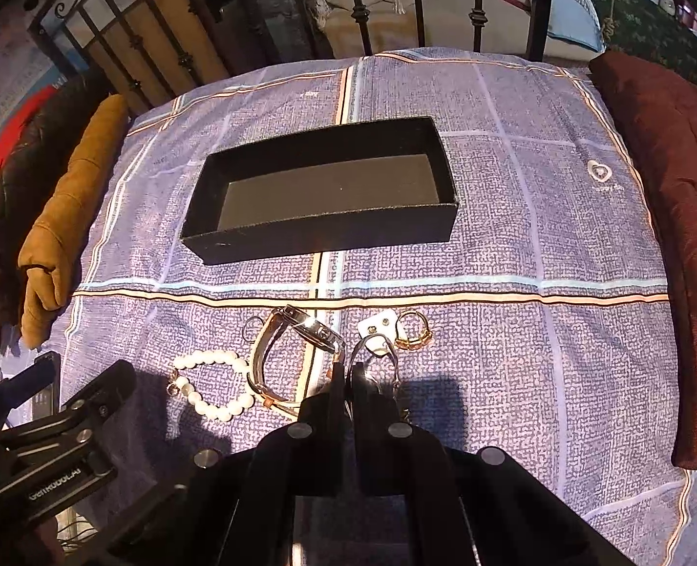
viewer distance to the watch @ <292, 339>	19 centimetres
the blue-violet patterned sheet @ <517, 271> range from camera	18 centimetres
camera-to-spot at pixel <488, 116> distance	25 centimetres
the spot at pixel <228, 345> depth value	20 centimetres
